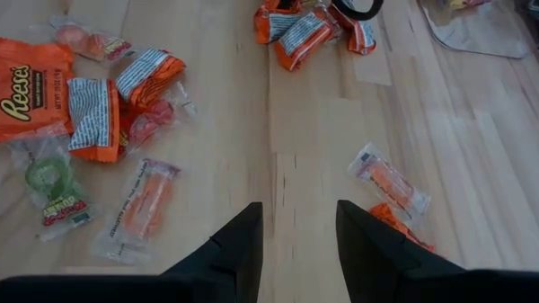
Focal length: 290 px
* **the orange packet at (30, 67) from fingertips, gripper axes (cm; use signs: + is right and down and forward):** [-18.4, -4.6, +12.8]
